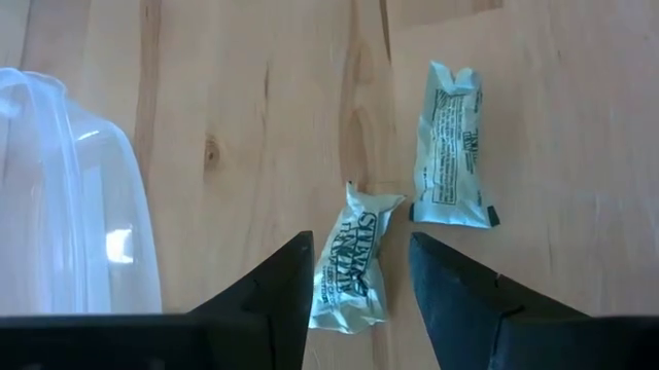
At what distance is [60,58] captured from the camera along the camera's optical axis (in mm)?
198

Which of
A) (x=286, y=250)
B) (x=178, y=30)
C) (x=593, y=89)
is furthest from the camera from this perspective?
(x=178, y=30)

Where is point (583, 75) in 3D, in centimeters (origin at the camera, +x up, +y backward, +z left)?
(3.8, -11.2, -8.5)

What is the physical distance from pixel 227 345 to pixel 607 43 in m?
0.145

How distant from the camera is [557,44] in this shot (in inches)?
4.58

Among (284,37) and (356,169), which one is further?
(284,37)

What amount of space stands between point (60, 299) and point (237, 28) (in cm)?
15.9

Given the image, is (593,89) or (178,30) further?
(178,30)

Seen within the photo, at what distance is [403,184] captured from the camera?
0.124 meters

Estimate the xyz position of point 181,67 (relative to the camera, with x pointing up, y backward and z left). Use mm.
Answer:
(61, -167, 76)

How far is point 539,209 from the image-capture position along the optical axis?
109mm

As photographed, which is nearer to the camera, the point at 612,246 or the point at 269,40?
the point at 612,246

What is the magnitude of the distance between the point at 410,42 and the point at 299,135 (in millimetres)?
58

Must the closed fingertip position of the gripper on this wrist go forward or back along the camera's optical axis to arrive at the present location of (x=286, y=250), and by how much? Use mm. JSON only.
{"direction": "back", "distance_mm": 19}

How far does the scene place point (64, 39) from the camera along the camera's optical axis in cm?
20.0

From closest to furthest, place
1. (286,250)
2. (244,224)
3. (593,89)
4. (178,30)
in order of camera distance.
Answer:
(286,250) → (593,89) → (244,224) → (178,30)

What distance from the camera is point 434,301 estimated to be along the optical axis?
0.086m

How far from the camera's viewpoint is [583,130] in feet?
0.358

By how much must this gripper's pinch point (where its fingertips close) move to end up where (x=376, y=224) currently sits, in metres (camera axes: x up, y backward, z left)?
(0.006, -0.008, -0.005)

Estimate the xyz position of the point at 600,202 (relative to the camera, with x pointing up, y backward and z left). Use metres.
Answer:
(-0.005, -0.104, -0.084)

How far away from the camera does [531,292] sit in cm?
6.6

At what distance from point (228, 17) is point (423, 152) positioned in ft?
0.393

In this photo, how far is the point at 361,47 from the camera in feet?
0.457

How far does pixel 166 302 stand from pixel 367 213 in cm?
9.8

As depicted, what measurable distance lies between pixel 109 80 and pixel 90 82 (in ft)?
0.049

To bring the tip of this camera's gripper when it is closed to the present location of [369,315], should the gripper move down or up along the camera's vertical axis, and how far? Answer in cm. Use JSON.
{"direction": "down", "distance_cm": 2.6}

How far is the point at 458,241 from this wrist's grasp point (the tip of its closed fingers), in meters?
0.034
